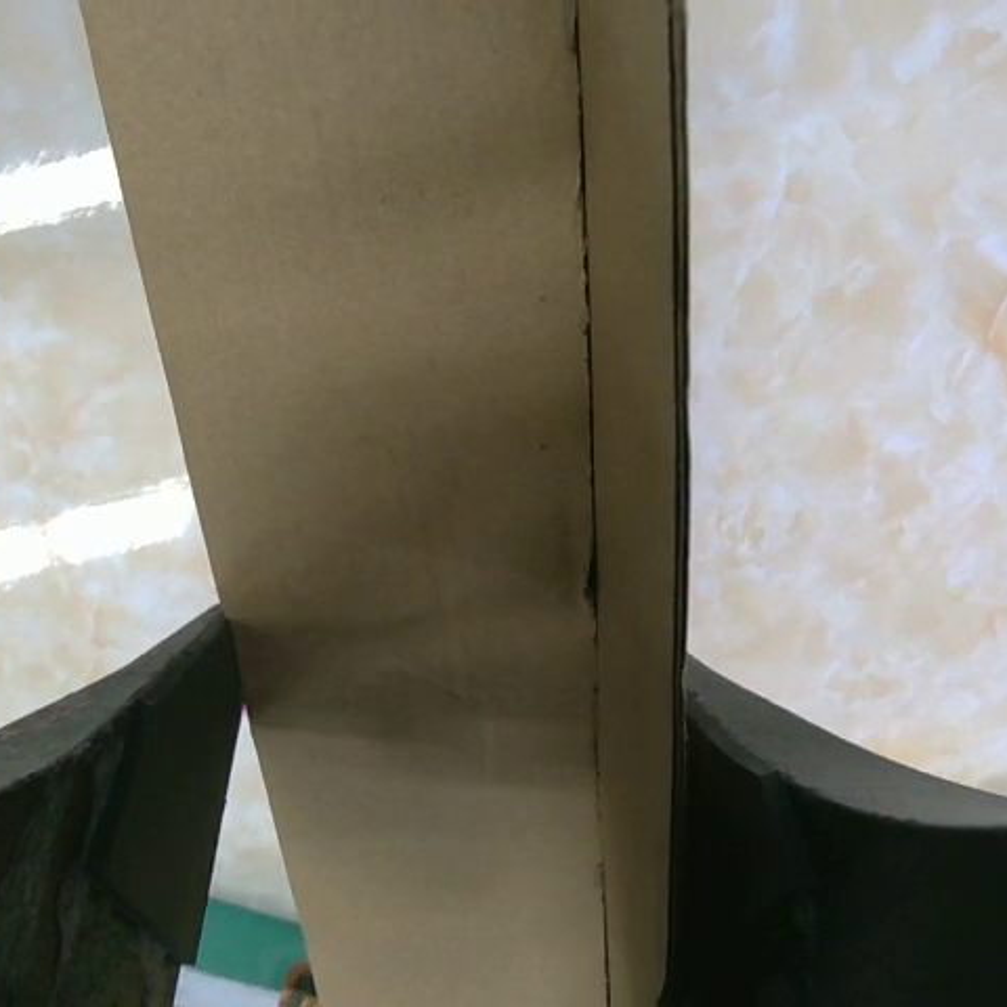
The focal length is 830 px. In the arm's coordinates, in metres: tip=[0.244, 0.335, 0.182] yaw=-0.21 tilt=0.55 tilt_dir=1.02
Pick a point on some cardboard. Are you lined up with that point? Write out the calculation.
Cardboard: at (454, 592)
Where the gripper would land: (422, 621)
Gap right in the image ≈ 0.001 m
Gap up in the image ≈ 0.016 m
Image right, in the arm's axes = (cos(yaw), sin(yaw)) = (cos(-0.21), sin(-0.21)) = (0.978, -0.208)
Image up, in the arm's axes = (-sin(yaw), cos(yaw)) = (0.208, 0.978)
Move = gap right * image right + gap up * image up = 0.001 * (0.978, -0.208) + 0.016 * (0.208, 0.978) = (0.004, 0.015) m
Target = tip + move = (0.244, 0.335) + (0.004, 0.015) = (0.248, 0.350) m
Distance to move = sqrt(0.004^2 + 0.015^2) = 0.016 m
Lined up (within 0.02 m)? 0.016 < 0.02, so yes
